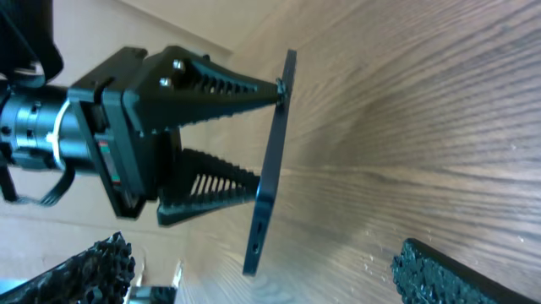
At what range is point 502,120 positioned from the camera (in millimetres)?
182

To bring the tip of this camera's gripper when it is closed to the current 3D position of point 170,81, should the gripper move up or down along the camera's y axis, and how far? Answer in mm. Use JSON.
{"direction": "up", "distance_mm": 70}

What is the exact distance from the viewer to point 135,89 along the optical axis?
0.125 m

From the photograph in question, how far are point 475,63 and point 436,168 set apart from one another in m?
0.084

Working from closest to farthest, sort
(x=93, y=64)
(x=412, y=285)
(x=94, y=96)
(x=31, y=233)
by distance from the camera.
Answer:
(x=412, y=285)
(x=94, y=96)
(x=31, y=233)
(x=93, y=64)

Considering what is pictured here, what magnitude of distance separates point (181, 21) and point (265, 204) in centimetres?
81.4

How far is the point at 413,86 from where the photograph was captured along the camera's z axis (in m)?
0.250

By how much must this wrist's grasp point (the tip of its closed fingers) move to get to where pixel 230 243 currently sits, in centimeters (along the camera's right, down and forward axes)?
(-7.4, 14.9, 44.6)

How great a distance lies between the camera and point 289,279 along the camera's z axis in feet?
1.139

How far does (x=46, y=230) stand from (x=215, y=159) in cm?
75.7

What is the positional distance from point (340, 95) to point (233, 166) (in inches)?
7.50

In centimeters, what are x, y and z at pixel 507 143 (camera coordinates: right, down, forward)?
(15.6, -0.5, 17.7)

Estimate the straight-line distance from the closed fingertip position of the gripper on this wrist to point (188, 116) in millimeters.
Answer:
79

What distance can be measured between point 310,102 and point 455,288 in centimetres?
34.9

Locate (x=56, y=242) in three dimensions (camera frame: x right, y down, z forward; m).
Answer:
(-0.562, 0.245, 0.721)

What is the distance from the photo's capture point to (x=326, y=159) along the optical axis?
33.8 cm

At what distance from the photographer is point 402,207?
0.232m

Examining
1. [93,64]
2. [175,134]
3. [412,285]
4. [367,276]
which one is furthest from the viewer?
[93,64]

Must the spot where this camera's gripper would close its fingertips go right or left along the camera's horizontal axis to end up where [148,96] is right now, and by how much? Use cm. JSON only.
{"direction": "left", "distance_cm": 5.5}

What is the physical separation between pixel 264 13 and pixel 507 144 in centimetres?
60.2

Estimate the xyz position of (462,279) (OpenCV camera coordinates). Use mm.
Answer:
(47, 31, 65)

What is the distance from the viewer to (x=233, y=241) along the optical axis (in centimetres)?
53.1

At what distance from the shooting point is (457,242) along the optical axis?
18.9cm

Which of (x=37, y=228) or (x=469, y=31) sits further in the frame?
(x=37, y=228)

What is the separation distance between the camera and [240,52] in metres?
0.805

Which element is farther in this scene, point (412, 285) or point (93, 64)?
point (93, 64)

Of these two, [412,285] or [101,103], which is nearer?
[412,285]
